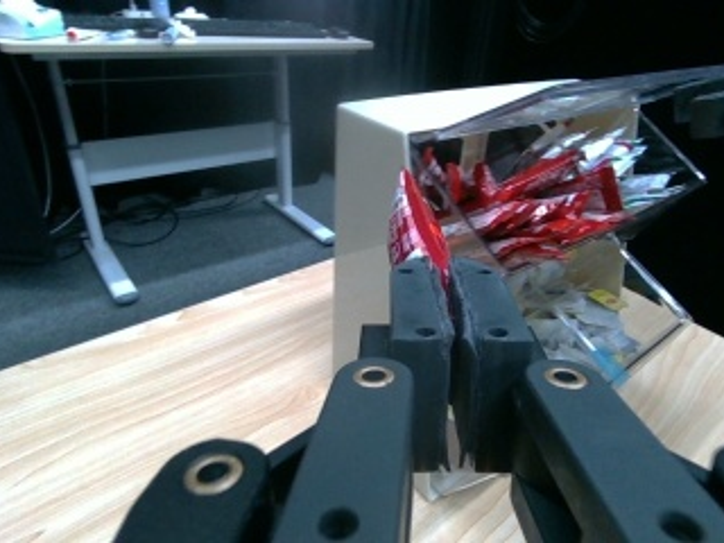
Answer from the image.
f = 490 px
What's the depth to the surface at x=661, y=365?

About 0.489m.

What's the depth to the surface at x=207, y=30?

About 1.497m.

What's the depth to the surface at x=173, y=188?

About 2.245m.

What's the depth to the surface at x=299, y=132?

About 2.277m.

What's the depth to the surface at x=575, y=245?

About 0.272m.

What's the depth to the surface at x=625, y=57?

About 1.224m.

